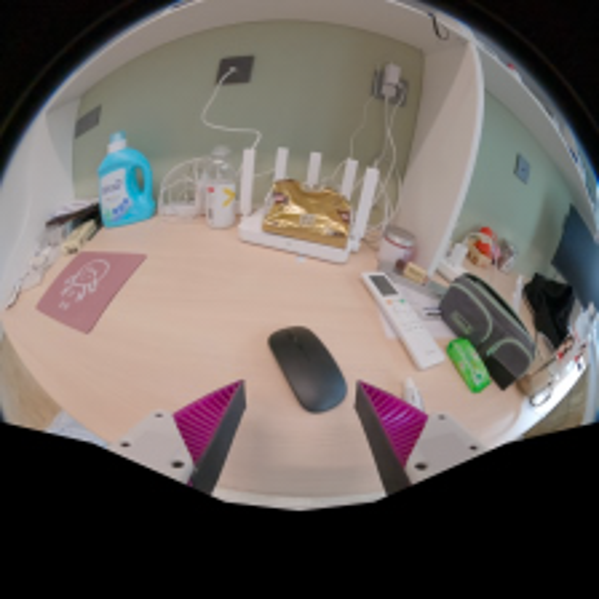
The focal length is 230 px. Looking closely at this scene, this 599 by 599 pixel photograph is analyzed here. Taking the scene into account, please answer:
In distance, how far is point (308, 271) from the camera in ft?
1.327

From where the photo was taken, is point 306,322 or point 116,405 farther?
point 306,322

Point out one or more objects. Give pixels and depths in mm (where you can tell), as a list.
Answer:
- light wooden counter (201, 308): 307 mm
- socket (236, 70)
- dark case (488, 314): 255 mm

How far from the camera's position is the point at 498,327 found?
24.0 centimetres

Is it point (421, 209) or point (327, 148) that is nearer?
point (421, 209)

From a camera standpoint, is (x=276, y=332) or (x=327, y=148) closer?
(x=276, y=332)

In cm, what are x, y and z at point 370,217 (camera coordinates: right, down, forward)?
(19.2, -22.0, 59.2)

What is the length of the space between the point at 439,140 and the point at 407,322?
0.377 m

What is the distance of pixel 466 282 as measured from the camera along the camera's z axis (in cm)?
29.5

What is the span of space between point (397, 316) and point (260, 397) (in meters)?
0.216

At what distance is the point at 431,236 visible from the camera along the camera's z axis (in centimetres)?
39.3

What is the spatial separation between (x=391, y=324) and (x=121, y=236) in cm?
61.7

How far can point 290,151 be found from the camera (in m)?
0.488

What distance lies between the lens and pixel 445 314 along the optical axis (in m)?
0.334

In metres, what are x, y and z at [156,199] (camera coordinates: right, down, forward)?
(-0.423, -0.293, 0.548)

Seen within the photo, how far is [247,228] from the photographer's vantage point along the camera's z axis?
431 millimetres

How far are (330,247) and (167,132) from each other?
54.6 centimetres

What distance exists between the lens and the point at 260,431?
197 millimetres
